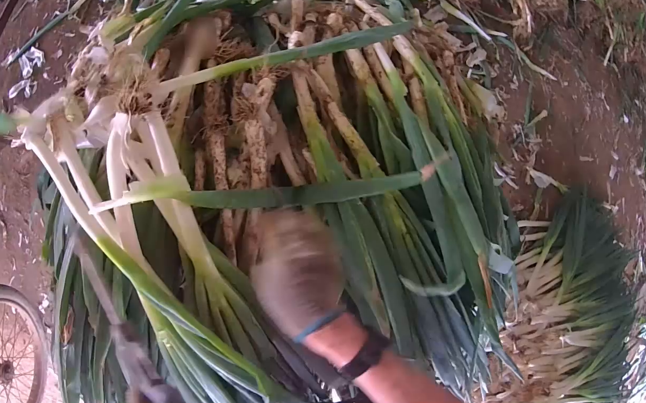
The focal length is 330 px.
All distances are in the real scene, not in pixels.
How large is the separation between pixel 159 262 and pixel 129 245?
0.278 feet

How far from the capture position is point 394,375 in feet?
1.020

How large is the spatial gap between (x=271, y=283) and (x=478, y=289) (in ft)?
1.211

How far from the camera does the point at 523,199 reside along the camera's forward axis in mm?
1373

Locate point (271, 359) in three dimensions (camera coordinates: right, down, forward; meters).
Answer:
(-0.090, 0.291, 0.542)

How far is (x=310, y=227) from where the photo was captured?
0.431 meters

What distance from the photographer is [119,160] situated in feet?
1.182

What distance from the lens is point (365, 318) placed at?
23.90 inches

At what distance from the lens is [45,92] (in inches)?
40.60

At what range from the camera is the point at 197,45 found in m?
0.502

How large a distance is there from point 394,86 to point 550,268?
4.016ft

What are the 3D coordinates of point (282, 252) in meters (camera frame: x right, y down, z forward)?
(-0.048, 0.060, 0.381)

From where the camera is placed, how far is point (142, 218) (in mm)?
418

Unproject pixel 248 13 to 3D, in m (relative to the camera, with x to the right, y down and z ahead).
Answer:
(-0.155, -0.437, 0.643)

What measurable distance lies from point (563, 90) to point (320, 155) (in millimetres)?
1784

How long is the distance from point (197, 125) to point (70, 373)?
49.4cm

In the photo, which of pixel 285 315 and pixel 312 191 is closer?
pixel 285 315

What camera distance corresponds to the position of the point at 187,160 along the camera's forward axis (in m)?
0.503

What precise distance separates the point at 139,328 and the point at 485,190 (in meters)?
0.783
